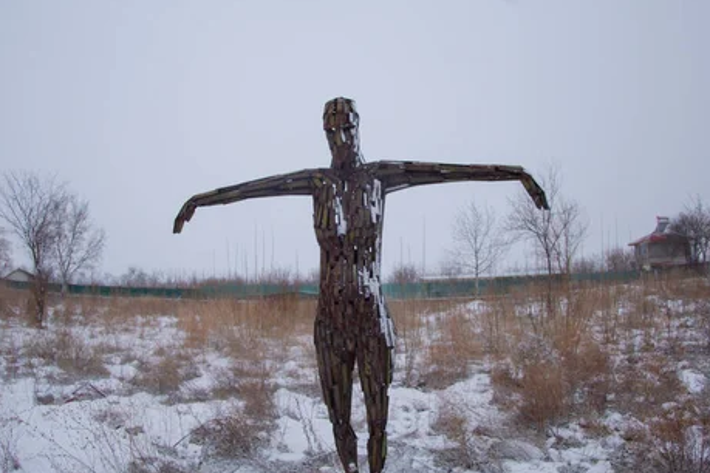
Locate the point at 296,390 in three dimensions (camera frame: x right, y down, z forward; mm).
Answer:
(-709, 1866, 6080)

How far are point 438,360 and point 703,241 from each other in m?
20.8

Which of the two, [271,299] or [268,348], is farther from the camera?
[271,299]

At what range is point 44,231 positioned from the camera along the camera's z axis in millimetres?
10838

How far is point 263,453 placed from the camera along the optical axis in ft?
13.4

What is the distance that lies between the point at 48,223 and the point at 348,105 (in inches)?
399

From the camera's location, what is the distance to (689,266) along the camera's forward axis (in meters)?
17.3

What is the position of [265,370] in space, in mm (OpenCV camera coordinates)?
(-1165, 1744, 6547)

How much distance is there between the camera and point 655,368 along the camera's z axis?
5.71 meters

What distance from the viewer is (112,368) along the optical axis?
23.5 feet

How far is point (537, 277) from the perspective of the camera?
38.6 feet

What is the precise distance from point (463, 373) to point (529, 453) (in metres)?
2.73

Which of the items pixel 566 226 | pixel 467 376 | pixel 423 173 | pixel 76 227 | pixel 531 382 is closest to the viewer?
pixel 423 173

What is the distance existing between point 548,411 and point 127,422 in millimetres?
3850

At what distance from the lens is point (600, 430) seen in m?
4.22

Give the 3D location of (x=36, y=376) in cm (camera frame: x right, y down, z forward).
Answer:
(-377, 166, 600)

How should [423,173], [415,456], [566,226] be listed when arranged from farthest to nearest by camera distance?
[566,226], [415,456], [423,173]

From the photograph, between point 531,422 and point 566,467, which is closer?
point 566,467

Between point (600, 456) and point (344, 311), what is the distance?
2.43m

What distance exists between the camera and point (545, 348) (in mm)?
6905

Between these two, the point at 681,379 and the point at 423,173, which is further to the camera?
the point at 681,379

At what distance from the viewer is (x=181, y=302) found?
13656mm

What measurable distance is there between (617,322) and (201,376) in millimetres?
7034
